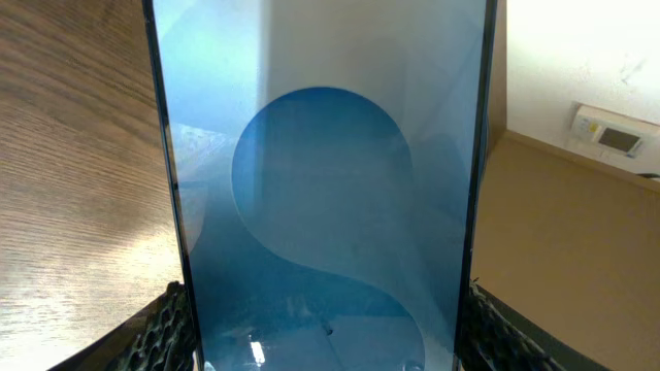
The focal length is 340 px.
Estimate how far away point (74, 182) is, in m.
0.188
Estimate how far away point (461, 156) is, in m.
0.094
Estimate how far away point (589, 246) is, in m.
0.755
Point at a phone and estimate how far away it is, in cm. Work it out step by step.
Position in the image: (322, 93)
Opposite edges: (170, 185), (477, 185)
Size in the image = 477 − 170 = 307 px
True size ≈ 8.6 cm
Depth = focal length × true size ÷ size in the image = 340 × 8.6 ÷ 307 = 9.5 cm
